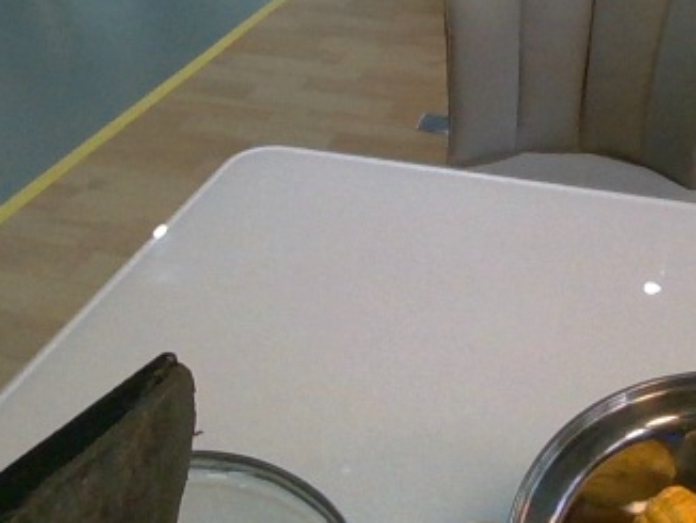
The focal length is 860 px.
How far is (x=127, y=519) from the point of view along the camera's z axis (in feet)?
0.29

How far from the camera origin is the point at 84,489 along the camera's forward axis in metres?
0.08

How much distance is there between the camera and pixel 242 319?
0.69m

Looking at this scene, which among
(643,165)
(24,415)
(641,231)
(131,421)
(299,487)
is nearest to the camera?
(131,421)

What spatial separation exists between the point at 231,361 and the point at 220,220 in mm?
204

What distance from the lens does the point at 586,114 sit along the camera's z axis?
1.45 m

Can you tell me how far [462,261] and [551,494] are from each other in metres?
0.40

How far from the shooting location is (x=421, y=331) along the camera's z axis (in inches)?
25.86

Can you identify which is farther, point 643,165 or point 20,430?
point 643,165

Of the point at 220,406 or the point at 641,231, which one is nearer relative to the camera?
the point at 220,406

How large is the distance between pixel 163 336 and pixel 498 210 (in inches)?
12.69

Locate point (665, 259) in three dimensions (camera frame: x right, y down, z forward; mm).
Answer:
(275, -2, 711)

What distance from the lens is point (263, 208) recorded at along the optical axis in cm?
82.6

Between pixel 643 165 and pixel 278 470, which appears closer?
pixel 278 470

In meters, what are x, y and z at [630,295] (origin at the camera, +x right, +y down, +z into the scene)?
(0.231, 0.028, 0.676)

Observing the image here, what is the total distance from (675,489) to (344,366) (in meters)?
0.29

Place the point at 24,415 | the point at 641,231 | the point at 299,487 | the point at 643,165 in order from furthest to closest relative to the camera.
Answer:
the point at 643,165 → the point at 641,231 → the point at 24,415 → the point at 299,487

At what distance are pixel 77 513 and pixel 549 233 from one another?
0.71 metres

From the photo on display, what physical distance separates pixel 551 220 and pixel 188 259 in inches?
12.84

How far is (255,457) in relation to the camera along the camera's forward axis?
564 millimetres

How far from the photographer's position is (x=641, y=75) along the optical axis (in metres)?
1.35

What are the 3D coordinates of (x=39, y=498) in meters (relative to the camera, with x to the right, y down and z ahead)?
(-0.026, 0.020, 0.079)

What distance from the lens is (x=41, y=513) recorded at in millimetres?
77
